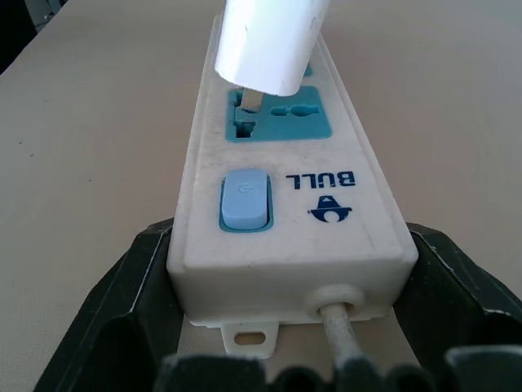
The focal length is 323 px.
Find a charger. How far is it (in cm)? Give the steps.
Pixel: (269, 41)
Edges: (221, 33), (312, 49)
Span in pixels = sqrt((312 - 221)^2 + (49 - 33)^2) = 92 px
Real span: about 2.3 cm
Depth = focal length * real span / span in pixels = 323 * 2.3 / 92 = 8.1 cm
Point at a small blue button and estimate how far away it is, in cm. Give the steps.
Pixel: (245, 199)
Edges: (222, 199), (267, 199)
Span in pixels = 267 - 222 = 45 px
Real span: about 1.1 cm
Depth = focal length * real span / span in pixels = 323 * 1.1 / 45 = 7.9 cm
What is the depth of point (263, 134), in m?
0.10
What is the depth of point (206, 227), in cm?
7.5
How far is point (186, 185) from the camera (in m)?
0.09
